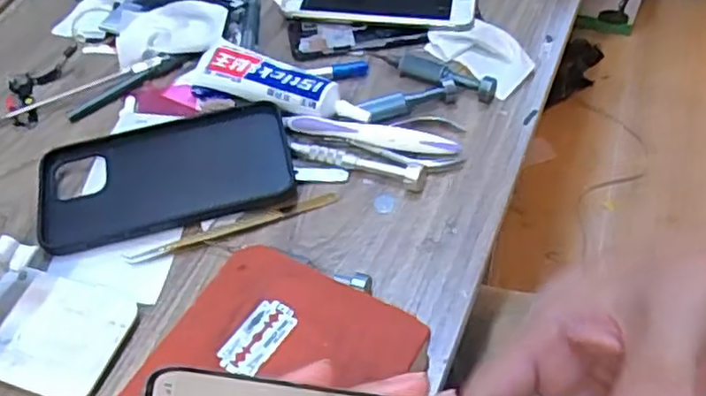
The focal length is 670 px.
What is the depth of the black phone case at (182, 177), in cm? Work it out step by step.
Edges: (38, 206), (287, 146)
Physical size: about 16.8 cm
Apparent size = sqrt((287 - 38)^2 + (206 - 146)^2) = 256 px
Distance = focal length * physical size / apparent size = 670 * 16.8 / 256 = 44.0 cm
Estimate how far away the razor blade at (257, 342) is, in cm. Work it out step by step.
Edges: (286, 304), (228, 372)
Physical size: about 4.4 cm
Apparent size = sqrt((286 - 228)^2 + (372 - 304)^2) = 89 px
Distance = focal length * physical size / apparent size = 670 * 4.4 / 89 = 33.1 cm
